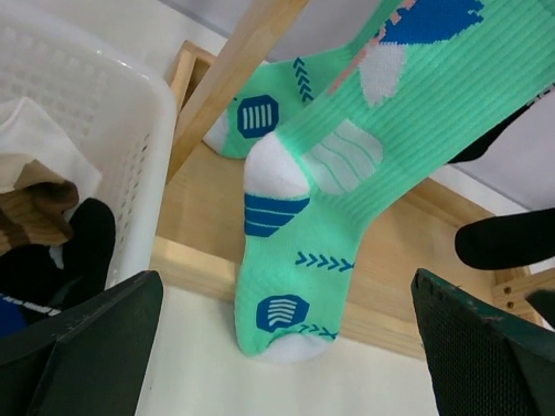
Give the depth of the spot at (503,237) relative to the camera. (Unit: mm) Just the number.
482

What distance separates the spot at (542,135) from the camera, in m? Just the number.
0.718

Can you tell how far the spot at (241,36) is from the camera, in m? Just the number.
0.286

